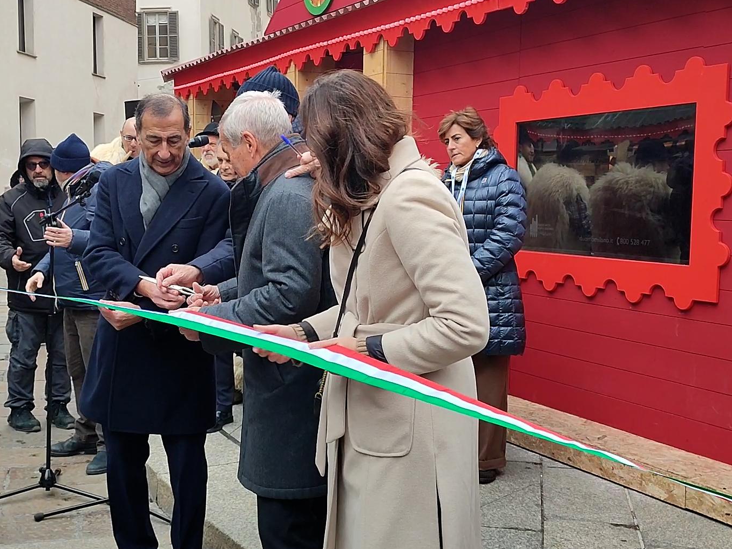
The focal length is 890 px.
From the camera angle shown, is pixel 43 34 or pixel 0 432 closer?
pixel 0 432

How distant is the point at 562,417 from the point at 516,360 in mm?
587

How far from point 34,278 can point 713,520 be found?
12.9 feet

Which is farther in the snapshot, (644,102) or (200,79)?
(200,79)

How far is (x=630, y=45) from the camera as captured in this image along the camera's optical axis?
496cm

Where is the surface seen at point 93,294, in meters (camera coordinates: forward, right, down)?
(4.37, -1.36, 0.10)

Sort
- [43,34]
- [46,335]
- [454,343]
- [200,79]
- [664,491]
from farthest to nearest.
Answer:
1. [43,34]
2. [200,79]
3. [46,335]
4. [664,491]
5. [454,343]

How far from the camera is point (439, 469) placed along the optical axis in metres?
2.23

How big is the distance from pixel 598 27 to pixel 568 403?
7.28ft

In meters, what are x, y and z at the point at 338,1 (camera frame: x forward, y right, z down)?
(7.94, -0.24, -2.44)

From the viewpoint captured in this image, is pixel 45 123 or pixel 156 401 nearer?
pixel 156 401

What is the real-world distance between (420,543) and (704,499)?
2467mm

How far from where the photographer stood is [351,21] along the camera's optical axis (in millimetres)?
6668

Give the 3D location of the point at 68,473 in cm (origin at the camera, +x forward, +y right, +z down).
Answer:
(530, -180, 120)

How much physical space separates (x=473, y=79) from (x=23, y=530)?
3.95 m

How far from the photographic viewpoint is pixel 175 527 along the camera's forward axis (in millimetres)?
3476

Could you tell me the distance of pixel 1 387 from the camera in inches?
300

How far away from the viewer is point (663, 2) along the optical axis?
15.7 ft

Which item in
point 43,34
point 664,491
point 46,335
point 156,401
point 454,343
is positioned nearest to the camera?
point 454,343

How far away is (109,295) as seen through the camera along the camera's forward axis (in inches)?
142

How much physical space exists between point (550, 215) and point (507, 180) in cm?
103

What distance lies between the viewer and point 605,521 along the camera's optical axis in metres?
4.17

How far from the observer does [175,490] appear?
137 inches
